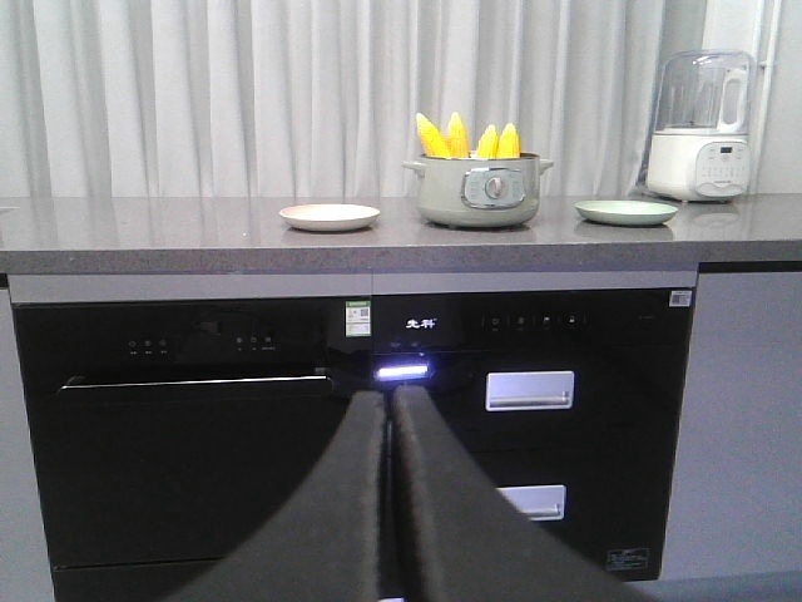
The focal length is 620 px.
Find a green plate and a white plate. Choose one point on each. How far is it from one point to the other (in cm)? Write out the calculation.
Green plate: pixel (625, 213), depth ≈ 120.3 cm
White plate: pixel (328, 218), depth ≈ 117.9 cm
Offset in the image plane ≈ 57.2 cm
Depth offset = 120.3 - 117.9 = 2.4 cm
Straight-line distance = √(offset in the image plane² + depth offset²) = √(57.2² + 2.4²) = 57.3 cm
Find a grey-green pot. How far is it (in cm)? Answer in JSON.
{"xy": [478, 197], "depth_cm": 116.5}
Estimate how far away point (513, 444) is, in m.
1.141
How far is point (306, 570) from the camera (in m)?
0.063
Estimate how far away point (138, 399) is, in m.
1.030
